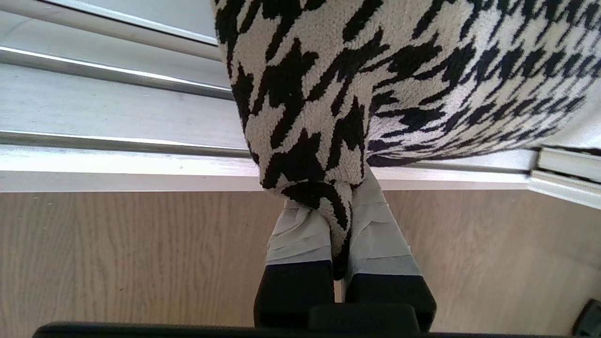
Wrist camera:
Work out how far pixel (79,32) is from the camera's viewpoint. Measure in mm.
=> ~175 millimetres.
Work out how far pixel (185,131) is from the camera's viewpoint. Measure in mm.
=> ~222 millimetres.
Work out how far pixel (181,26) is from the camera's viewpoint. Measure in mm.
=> ~198 millimetres.
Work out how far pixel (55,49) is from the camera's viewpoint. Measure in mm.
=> ~172 millimetres.
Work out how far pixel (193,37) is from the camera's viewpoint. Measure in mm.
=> ~204 millimetres.
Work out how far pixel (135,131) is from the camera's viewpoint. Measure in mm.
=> ~206 millimetres.
